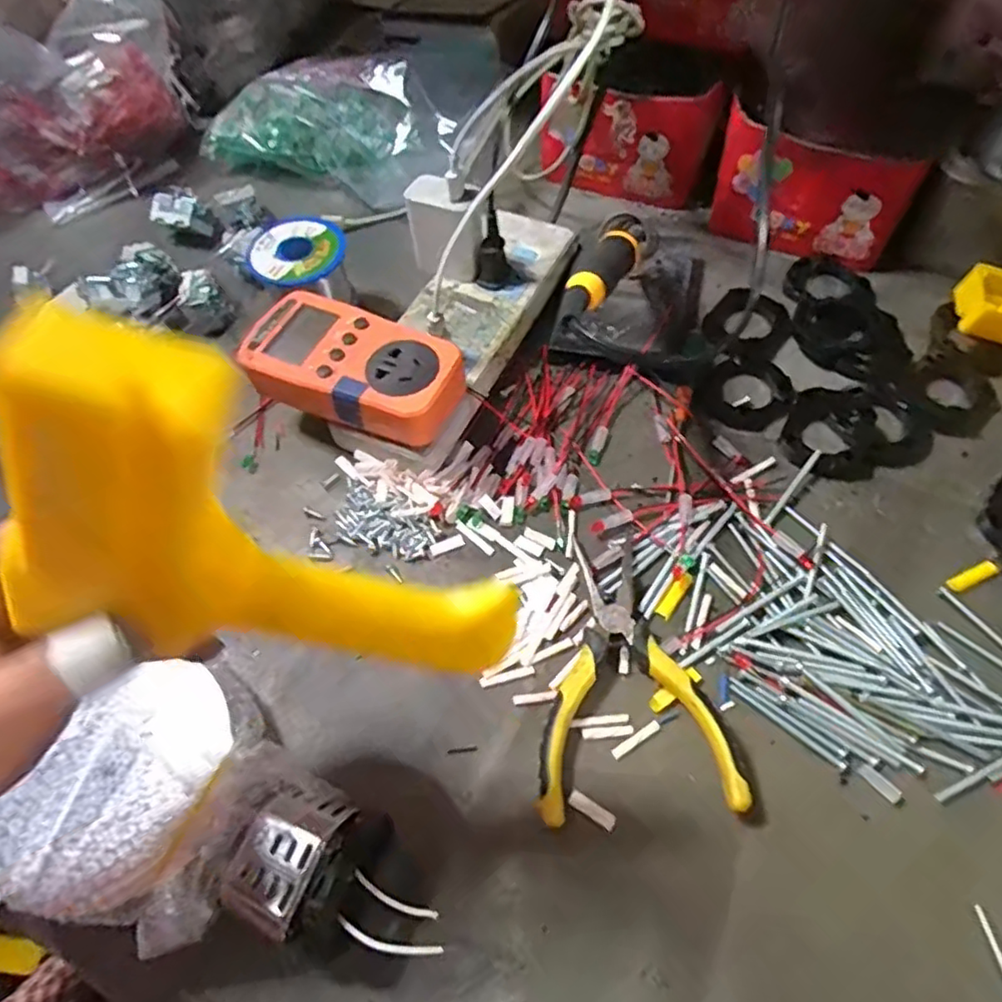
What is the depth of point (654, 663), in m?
0.329
